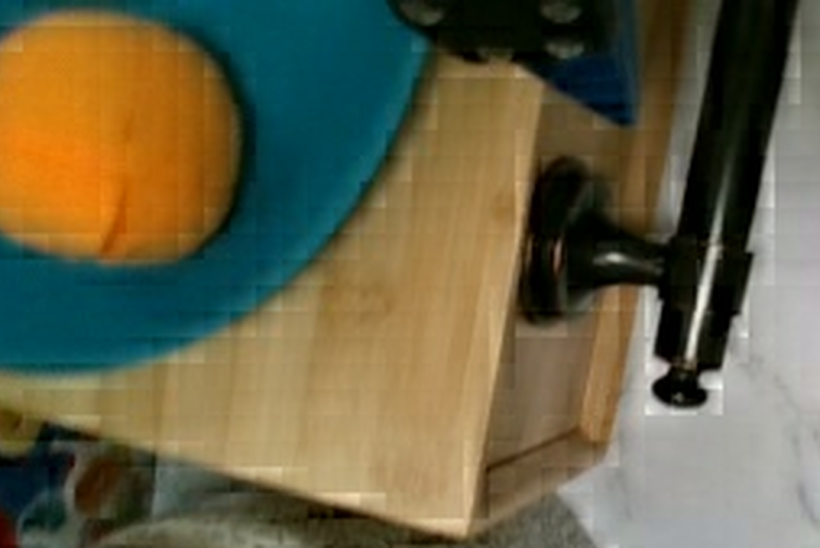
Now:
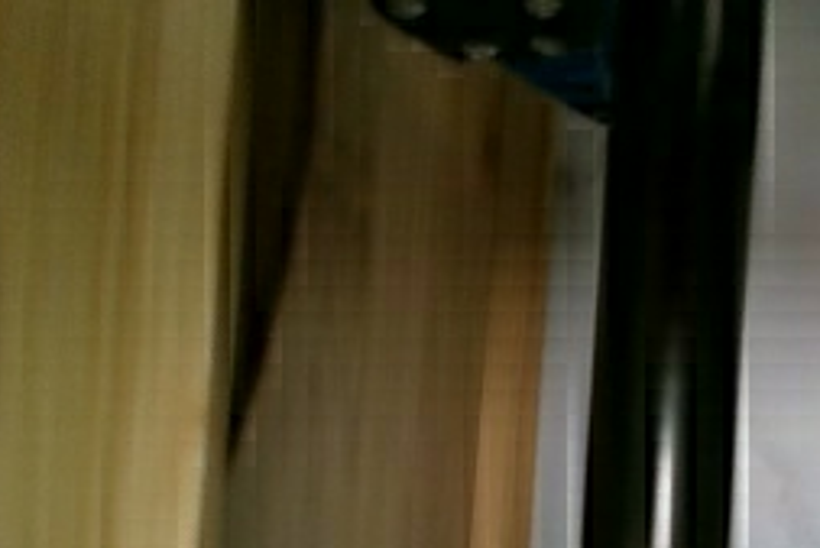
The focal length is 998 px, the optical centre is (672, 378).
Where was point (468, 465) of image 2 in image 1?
[642, 74]
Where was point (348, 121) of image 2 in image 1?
out of view
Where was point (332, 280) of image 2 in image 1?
out of view
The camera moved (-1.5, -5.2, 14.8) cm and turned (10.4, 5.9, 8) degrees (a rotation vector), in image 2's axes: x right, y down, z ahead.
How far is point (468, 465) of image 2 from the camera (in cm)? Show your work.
In image 1: (642, 74)
Lens distortion: small
Without the rotation = (642, 74) rotated by (-10.4, -5.9, -8) degrees = (513, 275)
Shift in y = 275 − 465 = -190 px
Pixels from centre = 275 − 378 = -103 px
Depth = (focal length × move down − pixels from centre × move ahead) ÷ shift = (998 × (-5.2) − (-103) × 14.8) ÷ (-190) = (-5189.6 − (-1524.4)) ÷ (-190) = -3665.2 ÷ (-190) = 19.3 cm
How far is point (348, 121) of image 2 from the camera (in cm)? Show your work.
In image 1: out of view, so can't triangulate
Estimated depth ≈ 14.0 cm
